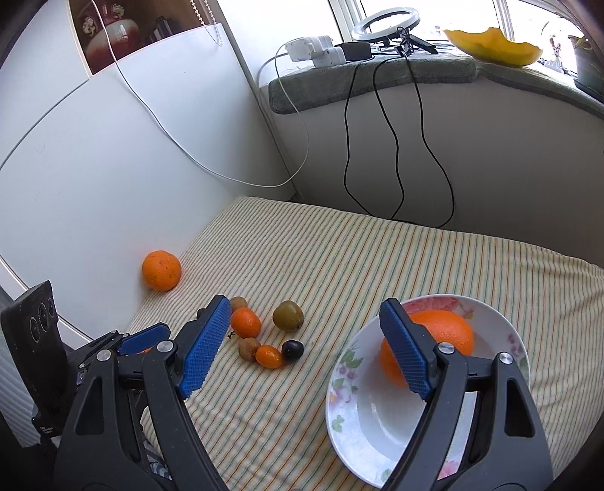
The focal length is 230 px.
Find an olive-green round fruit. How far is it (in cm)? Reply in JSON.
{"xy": [288, 316], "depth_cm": 23.4}
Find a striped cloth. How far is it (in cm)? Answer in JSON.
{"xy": [259, 420], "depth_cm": 17.8}
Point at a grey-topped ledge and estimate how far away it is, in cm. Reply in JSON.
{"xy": [313, 87], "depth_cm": 38.1}
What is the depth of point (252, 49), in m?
0.410
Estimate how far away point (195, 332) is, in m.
0.080
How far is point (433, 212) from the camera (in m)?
0.439
